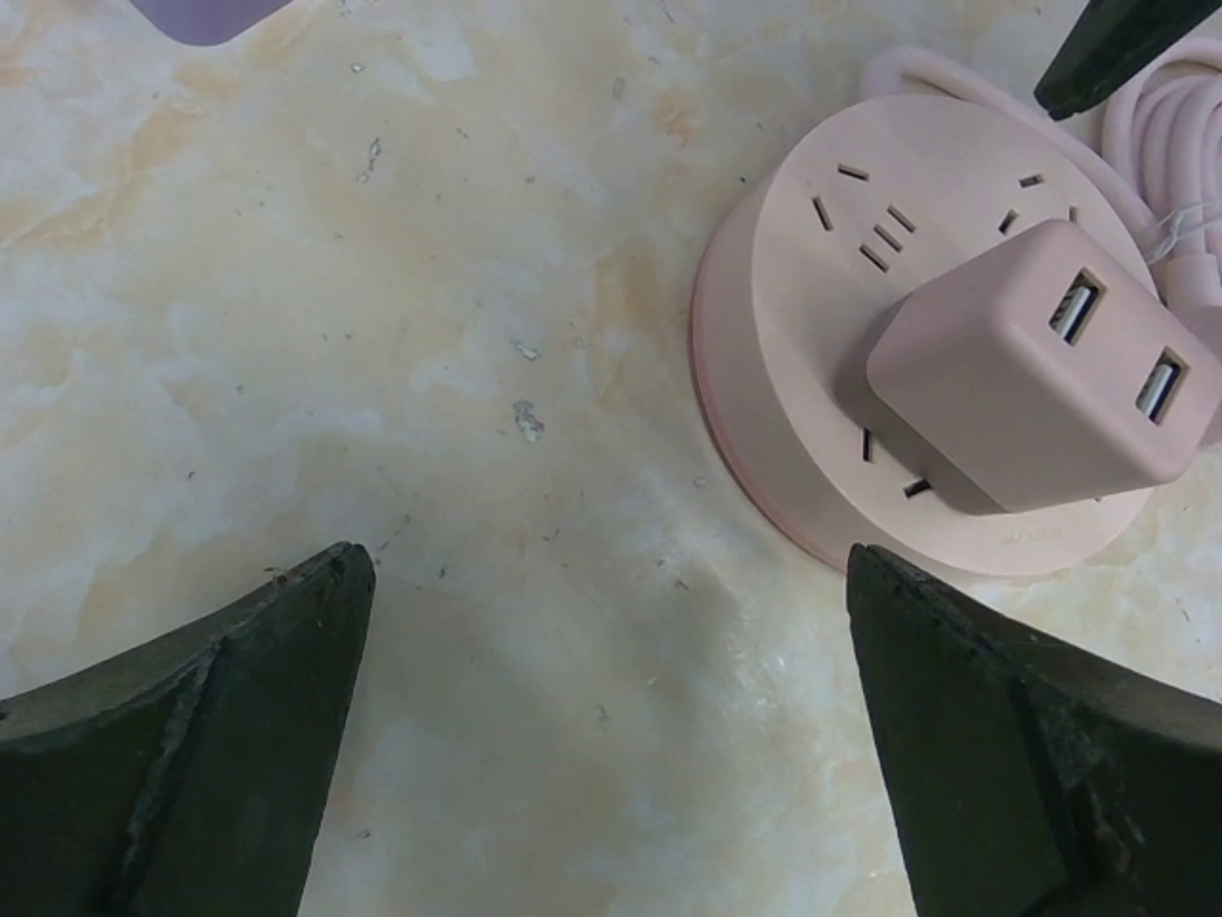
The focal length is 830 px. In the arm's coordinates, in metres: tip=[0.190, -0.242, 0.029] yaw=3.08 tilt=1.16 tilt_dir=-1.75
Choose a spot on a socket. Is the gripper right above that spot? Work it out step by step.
Socket: at (921, 176)
Spot straight below the gripper: (580, 578)
Gap right in the picture ≈ 0.067 m
Gap up in the picture ≈ 0.085 m
Picture right, in the arm's axes = (cos(yaw), sin(yaw)) = (cos(3.08), sin(3.08)) = (-0.998, 0.062)
Picture up, in the arm's axes = (-sin(yaw), cos(yaw)) = (-0.062, -0.998)
Move = gap right × picture right + gap up × picture up = 0.067 × (-0.998, 0.062) + 0.085 × (-0.062, -0.998) = (-0.072, -0.081) m
Goal = tip + move = (0.190, -0.242) + (-0.072, -0.081) = (0.118, -0.323) m
Distance to move = √((-0.072)² + (-0.081)²) = 0.108 m
Lined up (within 0.02 m)? 0.108 ≥ 0.02, so no
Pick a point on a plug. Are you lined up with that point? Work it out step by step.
Plug: at (1033, 383)
Spot straight below the gripper: (580, 578)
Gap right in the picture ≈ 0.050 m
Gap up in the picture ≈ 0.021 m
Picture right, in the arm's axes = (cos(yaw), sin(yaw)) = (cos(3.08), sin(3.08)) = (-0.998, 0.062)
Picture up, in the arm's axes = (-sin(yaw), cos(yaw)) = (-0.062, -0.998)
Move = gap right × picture right + gap up × picture up = 0.050 × (-0.998, 0.062) + 0.021 × (-0.062, -0.998) = (-0.051, -0.018) m
Goal = tip + move = (0.190, -0.242) + (-0.051, -0.018) = (0.139, -0.260) m
Distance to move = √((-0.051)² + (-0.018)²) = 0.054 m
Lined up (within 0.02 m)? 0.054 ≥ 0.02, so no
